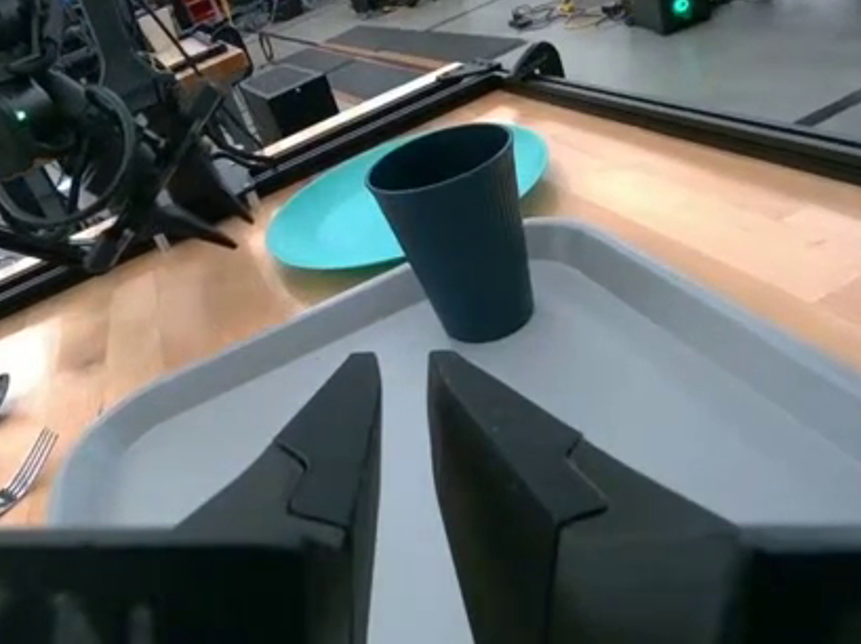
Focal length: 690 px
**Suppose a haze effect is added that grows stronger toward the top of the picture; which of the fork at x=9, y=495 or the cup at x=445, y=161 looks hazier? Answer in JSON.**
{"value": "the cup"}

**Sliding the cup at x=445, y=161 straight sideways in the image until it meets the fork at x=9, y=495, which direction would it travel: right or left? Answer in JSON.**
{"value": "left"}

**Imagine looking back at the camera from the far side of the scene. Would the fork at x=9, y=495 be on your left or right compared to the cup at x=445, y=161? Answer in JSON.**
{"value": "right"}

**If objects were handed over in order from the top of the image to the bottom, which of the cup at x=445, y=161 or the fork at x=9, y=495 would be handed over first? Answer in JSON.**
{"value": "the cup"}

